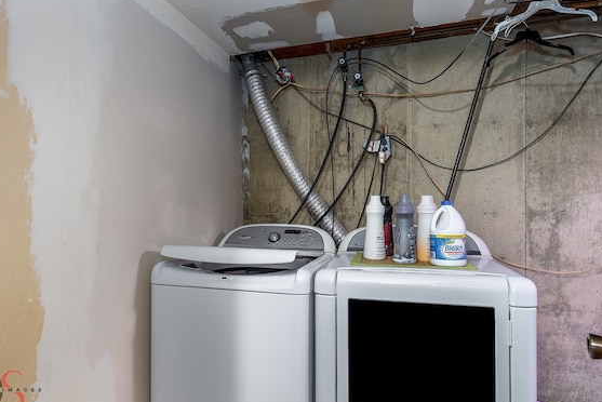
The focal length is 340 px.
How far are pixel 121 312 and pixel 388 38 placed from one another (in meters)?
1.85

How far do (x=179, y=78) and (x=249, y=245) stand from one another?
86 cm

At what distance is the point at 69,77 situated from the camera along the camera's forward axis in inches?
41.1

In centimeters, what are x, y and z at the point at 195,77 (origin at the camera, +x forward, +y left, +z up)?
(172, 53, 62)

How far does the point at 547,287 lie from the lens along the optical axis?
1.74 m

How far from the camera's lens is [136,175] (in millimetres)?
1299

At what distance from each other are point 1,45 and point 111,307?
83cm

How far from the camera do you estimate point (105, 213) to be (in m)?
1.15

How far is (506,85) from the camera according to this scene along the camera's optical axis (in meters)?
1.84

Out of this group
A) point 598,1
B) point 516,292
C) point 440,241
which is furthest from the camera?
point 598,1

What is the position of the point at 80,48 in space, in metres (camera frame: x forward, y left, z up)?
(1.08, 0.70, 0.48)

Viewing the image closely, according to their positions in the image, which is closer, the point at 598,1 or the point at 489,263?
the point at 489,263

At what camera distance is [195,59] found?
1726 millimetres

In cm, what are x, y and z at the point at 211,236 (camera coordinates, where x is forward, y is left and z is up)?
(182, 48, -19)

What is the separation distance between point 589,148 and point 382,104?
104 centimetres

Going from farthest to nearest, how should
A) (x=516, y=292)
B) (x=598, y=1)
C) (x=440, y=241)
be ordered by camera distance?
(x=598, y=1), (x=440, y=241), (x=516, y=292)

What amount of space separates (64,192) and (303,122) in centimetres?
140

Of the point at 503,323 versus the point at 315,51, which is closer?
the point at 503,323

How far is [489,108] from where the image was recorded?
1.86 meters

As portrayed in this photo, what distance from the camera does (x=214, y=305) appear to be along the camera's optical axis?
1.22 meters

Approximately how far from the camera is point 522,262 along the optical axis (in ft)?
5.82

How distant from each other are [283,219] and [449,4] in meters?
1.39

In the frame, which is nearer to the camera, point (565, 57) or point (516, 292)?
point (516, 292)
